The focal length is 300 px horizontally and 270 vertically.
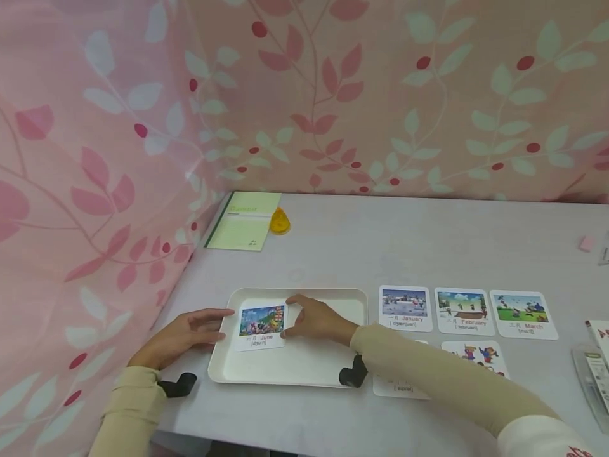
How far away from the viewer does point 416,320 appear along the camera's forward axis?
1.776 ft

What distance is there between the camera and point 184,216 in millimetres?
651

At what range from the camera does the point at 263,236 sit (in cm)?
73.6

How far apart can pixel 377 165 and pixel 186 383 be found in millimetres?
606

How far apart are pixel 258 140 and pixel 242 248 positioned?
0.282 metres

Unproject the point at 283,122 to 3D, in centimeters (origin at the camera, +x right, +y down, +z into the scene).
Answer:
(-4.3, -25.3, 64.5)

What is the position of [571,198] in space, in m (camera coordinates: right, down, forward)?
(0.649, -0.081, 0.650)

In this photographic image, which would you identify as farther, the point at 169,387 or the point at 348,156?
the point at 348,156

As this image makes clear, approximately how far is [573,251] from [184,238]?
848mm

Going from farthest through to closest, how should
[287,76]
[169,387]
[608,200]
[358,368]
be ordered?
[608,200] → [287,76] → [169,387] → [358,368]

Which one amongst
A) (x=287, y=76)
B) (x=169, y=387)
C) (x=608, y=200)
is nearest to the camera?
(x=169, y=387)

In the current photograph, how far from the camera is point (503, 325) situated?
50.4cm

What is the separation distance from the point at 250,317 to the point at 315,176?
1.314 ft

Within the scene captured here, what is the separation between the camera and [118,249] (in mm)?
505

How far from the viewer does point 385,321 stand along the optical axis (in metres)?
0.549

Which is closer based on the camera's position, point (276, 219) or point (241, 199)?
point (276, 219)

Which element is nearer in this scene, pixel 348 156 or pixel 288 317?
pixel 288 317

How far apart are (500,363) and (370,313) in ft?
0.770

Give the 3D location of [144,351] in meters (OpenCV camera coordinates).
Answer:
(-0.245, 0.211, 0.490)

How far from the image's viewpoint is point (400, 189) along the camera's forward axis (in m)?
0.748

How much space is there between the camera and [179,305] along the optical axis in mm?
647

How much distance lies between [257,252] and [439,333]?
43.1 cm

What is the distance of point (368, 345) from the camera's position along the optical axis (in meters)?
0.406
